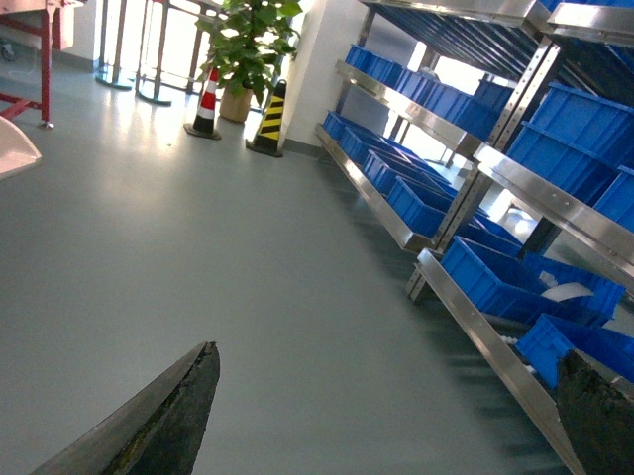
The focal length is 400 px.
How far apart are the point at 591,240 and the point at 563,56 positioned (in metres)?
0.87

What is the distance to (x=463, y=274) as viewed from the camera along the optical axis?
1742 millimetres

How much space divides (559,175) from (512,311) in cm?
60.2

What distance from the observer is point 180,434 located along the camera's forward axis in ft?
0.27

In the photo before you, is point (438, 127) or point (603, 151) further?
point (438, 127)

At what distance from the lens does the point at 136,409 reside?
0.07 meters

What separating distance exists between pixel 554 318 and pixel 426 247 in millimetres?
760

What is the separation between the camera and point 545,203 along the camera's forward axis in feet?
4.56

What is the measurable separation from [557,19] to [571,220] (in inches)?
30.50

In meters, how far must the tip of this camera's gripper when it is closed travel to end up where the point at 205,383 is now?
0.04

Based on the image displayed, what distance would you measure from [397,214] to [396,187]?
189 mm

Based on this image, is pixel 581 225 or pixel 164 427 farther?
pixel 581 225

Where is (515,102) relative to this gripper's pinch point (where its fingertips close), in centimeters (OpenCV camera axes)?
(83.4, -66.2, 164.7)

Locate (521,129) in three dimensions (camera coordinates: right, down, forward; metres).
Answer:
(0.874, -0.523, 1.759)

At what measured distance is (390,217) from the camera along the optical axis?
2.29 meters

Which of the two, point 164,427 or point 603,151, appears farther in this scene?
point 603,151

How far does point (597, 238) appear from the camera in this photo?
1205mm

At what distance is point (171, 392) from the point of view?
0.257 ft

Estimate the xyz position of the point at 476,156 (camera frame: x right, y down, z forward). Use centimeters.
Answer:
(66.7, -39.3, 174.1)

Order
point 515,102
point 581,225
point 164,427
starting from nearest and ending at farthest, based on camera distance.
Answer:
point 164,427 → point 581,225 → point 515,102

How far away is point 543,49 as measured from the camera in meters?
1.64

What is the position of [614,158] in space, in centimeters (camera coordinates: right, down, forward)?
(97.3, -29.4, 132.4)

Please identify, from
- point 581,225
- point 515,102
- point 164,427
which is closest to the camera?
point 164,427

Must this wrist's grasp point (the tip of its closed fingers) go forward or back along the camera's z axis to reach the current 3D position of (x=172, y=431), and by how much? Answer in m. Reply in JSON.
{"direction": "back", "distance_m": 0.023}

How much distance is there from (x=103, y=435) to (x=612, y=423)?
9.5 centimetres

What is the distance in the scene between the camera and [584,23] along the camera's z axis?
1347mm

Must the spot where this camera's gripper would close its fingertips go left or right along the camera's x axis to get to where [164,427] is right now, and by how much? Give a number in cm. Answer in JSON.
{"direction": "left", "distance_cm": 4.0}
